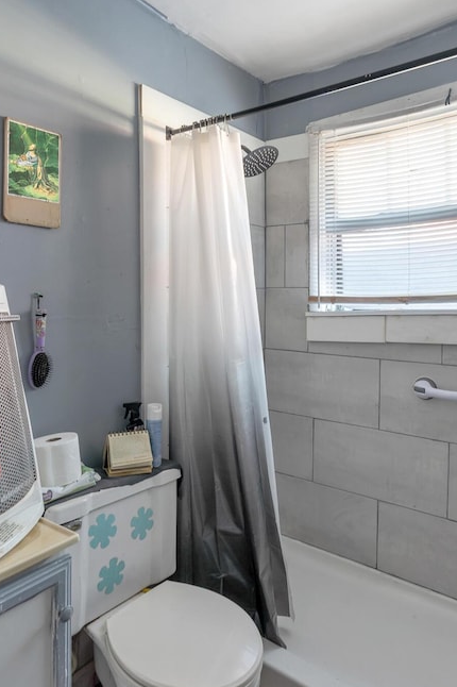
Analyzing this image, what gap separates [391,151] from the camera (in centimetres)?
201

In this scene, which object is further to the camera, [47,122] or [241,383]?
[241,383]

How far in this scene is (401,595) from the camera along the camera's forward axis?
6.68 ft

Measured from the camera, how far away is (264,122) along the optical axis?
7.81ft

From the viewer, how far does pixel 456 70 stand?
1.80 meters

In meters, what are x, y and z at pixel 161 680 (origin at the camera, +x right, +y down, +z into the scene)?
(-0.16, 0.80, 1.16)

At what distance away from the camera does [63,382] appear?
1.55 metres

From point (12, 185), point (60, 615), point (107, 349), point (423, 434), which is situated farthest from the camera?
point (423, 434)

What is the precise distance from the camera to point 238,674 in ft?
3.88

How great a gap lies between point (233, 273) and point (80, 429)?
0.79 m

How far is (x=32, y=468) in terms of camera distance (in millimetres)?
1084

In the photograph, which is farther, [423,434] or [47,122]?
[423,434]

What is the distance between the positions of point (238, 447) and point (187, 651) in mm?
635

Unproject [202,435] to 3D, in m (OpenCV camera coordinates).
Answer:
(-0.10, 0.35, 1.78)

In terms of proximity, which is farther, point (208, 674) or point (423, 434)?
point (423, 434)

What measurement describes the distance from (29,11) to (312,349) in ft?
5.84

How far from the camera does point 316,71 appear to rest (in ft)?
7.38

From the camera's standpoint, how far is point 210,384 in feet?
5.84

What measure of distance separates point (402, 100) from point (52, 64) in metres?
1.47

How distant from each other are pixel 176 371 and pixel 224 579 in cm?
79

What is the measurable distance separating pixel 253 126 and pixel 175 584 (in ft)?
6.94

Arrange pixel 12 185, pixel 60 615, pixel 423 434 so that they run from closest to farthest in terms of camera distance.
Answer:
pixel 60 615 < pixel 12 185 < pixel 423 434

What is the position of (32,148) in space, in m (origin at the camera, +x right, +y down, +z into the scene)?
(-0.63, -0.63, 1.40)
